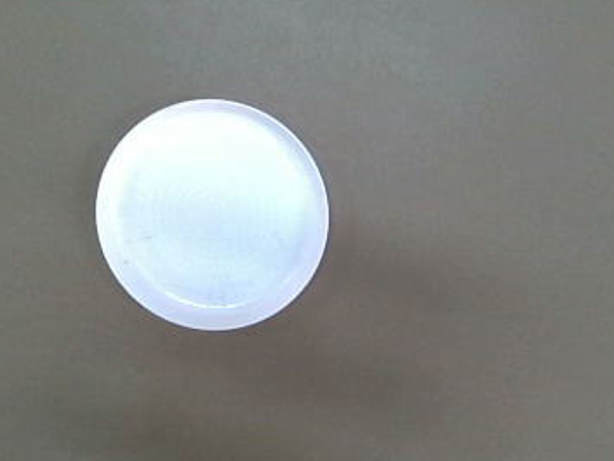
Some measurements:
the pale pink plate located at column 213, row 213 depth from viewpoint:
21.3 inches
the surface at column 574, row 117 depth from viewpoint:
21.0 inches
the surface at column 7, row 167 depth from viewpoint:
21.3 inches
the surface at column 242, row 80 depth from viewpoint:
20.8 inches
